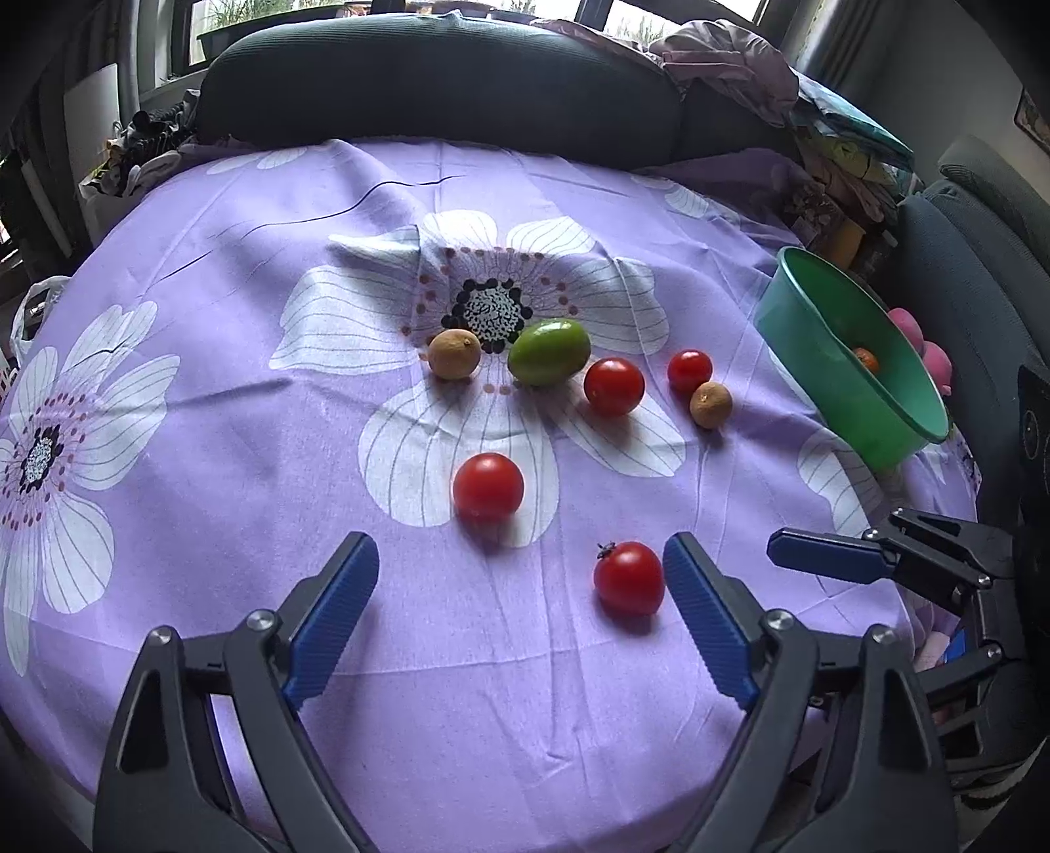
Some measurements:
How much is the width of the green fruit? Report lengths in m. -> 0.044 meters.
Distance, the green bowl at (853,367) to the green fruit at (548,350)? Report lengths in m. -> 0.182 meters.
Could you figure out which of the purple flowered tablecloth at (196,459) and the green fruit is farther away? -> The green fruit.
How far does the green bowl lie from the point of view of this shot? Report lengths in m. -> 0.177 meters.
